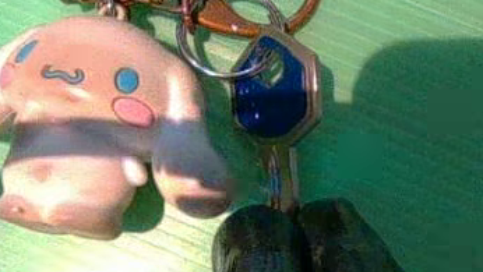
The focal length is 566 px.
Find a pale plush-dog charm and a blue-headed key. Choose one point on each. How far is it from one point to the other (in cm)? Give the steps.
Pale plush-dog charm: at (81, 124), depth ≈ 10.5 cm
Blue-headed key: at (274, 95), depth ≈ 10.3 cm
Offset in the image plane ≈ 3.6 cm
Depth offset = 10.5 - 10.3 = 0.2 cm
Straight-line distance = √(offset in the image plane² + depth offset²) = √(3.6² + 0.2²) = 3.6 cm
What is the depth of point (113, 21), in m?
0.109
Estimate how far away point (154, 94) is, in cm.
10.2
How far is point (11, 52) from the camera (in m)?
0.102
